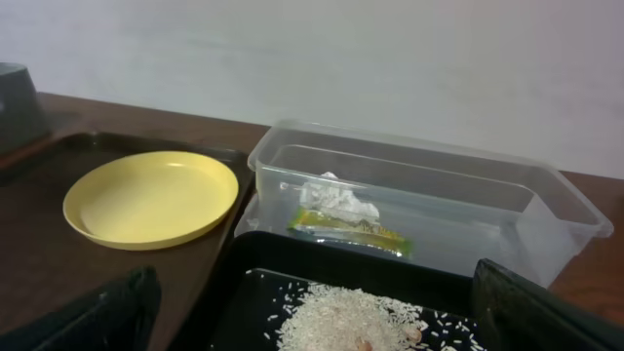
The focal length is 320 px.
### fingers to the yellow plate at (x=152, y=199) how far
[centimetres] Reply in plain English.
My estimate: 33.9 centimetres.

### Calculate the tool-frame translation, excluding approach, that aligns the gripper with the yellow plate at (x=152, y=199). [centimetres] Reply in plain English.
To line the gripper up with the yellow plate at (x=152, y=199) in its own frame, it should move 18.9 centimetres left and 11.3 centimetres down.

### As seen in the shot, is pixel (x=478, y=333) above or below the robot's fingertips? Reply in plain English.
Pixel (x=478, y=333) appears below the robot's fingertips in the shot.

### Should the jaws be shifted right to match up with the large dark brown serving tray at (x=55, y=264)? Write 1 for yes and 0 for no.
0

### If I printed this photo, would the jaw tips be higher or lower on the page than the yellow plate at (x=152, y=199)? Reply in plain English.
In the photo, the jaw tips appear lower than the yellow plate at (x=152, y=199).

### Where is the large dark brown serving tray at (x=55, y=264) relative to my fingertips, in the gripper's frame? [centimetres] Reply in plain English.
Go 23.7 centimetres left, 12.6 centimetres down and 15.6 centimetres forward.

